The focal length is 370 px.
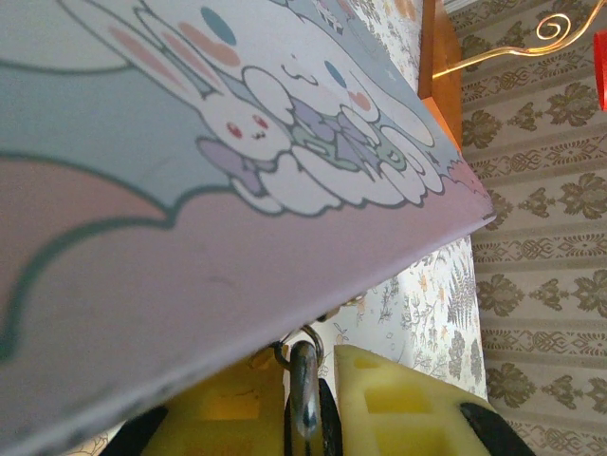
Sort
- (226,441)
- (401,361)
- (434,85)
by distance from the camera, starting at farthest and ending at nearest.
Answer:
(434,85), (401,361), (226,441)

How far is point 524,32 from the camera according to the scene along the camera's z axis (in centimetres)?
60.3

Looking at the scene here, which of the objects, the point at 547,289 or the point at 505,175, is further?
the point at 505,175

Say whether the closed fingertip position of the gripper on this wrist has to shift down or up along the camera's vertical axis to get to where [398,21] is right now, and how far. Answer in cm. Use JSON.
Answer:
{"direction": "up", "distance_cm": 27.8}

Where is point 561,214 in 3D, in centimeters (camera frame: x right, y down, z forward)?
(38.6, -2.2, 55.3)

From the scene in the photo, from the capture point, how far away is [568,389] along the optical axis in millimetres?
533

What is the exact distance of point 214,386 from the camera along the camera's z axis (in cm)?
7.2

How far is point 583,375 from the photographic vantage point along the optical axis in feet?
1.72

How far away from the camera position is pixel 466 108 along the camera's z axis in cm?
64.9

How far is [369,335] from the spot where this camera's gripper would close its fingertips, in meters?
0.21

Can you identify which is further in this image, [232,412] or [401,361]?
[401,361]

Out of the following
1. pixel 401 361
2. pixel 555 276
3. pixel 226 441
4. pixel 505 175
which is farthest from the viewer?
pixel 505 175

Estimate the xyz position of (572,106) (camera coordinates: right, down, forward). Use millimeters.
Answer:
(403, -184, 555)

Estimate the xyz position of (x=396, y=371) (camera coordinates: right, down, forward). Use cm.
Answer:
(1.8, 2.9, 7.5)

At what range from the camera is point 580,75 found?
1.807 ft

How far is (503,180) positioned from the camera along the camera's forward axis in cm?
60.6

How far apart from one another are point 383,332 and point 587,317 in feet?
1.33

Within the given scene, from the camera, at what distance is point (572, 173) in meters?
0.55

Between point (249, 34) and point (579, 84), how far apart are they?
2.199 feet

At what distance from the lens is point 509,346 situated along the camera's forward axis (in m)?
0.58

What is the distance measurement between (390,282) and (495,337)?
0.38 m

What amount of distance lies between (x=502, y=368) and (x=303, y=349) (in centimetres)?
63.4

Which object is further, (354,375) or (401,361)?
(401,361)

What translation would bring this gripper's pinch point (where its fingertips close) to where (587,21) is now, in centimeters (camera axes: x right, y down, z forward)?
(32.8, -27.7, 33.7)

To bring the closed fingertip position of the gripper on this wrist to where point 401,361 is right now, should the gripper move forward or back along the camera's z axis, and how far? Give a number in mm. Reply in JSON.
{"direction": "forward", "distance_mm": 237}

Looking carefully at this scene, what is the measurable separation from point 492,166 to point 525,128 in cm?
7.5

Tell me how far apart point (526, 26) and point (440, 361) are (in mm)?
559
